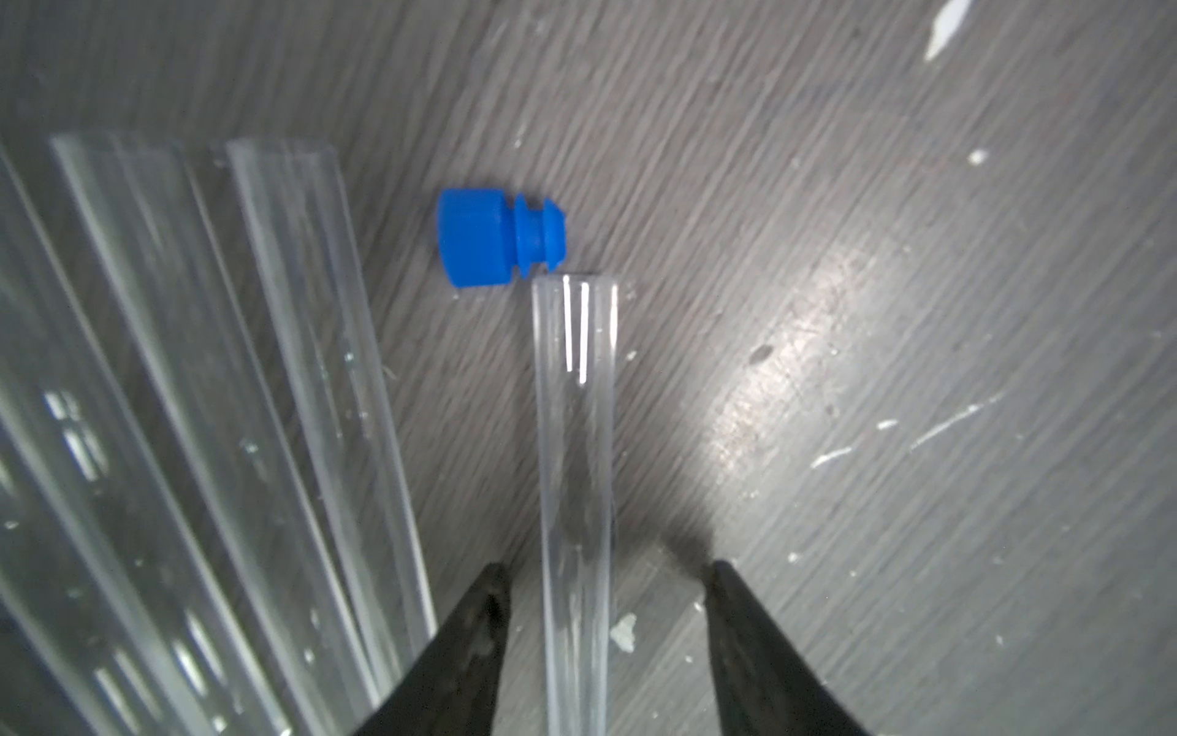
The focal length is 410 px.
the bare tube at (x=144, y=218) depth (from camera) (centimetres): 8
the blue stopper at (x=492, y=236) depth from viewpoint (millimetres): 68
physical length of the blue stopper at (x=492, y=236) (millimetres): 21
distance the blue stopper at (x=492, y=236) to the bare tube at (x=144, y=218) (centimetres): 7
